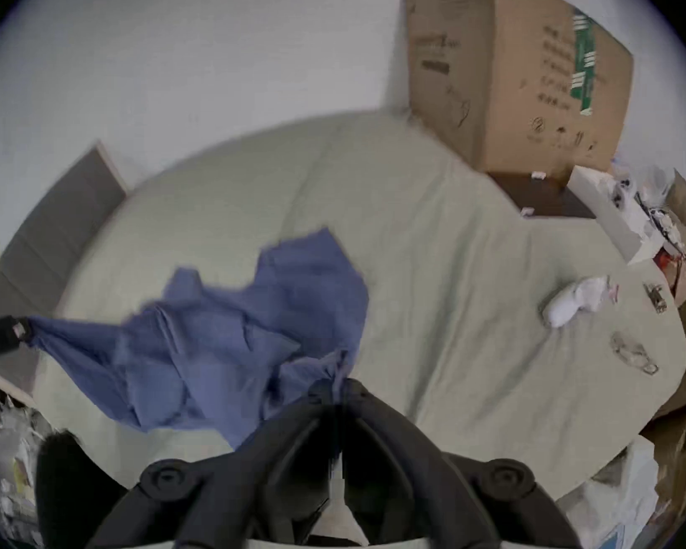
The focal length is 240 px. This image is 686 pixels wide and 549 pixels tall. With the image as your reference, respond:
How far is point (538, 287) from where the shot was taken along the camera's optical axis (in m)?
0.28

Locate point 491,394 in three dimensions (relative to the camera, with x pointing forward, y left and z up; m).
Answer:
(0.208, -0.166, -0.130)

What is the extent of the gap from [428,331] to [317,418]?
0.736ft

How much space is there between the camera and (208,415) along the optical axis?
0.21m

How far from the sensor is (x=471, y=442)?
0.18 meters

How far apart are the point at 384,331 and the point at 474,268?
0.540 ft

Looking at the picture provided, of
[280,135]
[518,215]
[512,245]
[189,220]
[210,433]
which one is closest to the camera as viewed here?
[210,433]

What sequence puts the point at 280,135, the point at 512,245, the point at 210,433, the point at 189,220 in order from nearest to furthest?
the point at 210,433
the point at 512,245
the point at 189,220
the point at 280,135

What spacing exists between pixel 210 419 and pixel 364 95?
1102mm

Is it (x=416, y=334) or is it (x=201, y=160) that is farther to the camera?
(x=201, y=160)

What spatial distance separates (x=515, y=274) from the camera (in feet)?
0.96

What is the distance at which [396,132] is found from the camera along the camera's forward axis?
65.2cm

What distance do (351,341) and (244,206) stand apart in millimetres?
400

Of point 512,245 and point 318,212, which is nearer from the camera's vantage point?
point 512,245

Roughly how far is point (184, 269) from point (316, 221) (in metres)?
0.28

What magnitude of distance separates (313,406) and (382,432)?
0.093 ft

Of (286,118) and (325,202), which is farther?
(286,118)

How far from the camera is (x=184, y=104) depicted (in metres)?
0.70

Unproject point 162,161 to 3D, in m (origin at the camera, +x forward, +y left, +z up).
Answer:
(0.876, 0.897, 0.580)

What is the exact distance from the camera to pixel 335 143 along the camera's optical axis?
2.097 feet

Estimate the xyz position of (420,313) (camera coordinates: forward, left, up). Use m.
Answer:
(0.283, -0.097, -0.048)

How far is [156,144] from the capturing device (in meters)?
0.80

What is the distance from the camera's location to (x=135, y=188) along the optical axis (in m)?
0.94
